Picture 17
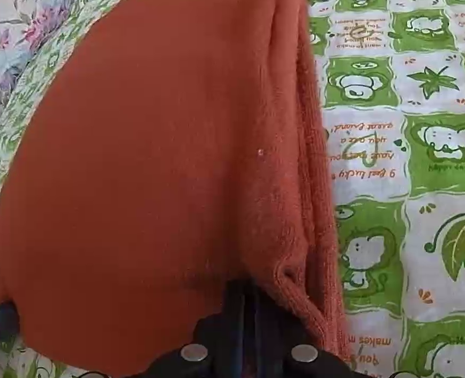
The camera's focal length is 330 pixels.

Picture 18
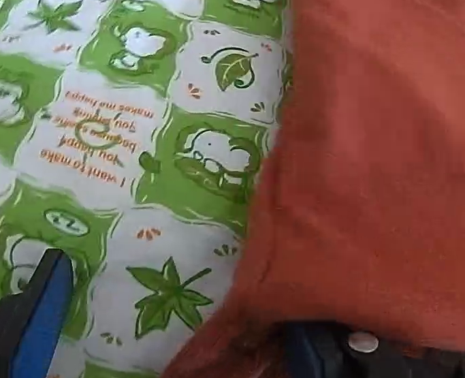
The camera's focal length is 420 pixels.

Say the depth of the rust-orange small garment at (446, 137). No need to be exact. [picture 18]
The camera sees the rust-orange small garment at (446, 137) at a depth of 137mm.
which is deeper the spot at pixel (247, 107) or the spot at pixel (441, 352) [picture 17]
Between the spot at pixel (247, 107) and the spot at pixel (441, 352), the more distant from the lens is the spot at pixel (247, 107).
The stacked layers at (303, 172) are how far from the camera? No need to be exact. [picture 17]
The camera is separated from the stacked layers at (303, 172) by 121mm.
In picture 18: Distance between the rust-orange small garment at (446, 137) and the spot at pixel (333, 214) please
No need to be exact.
The Euclidean distance from the rust-orange small garment at (446, 137) to the spot at pixel (333, 214) measures 61mm.
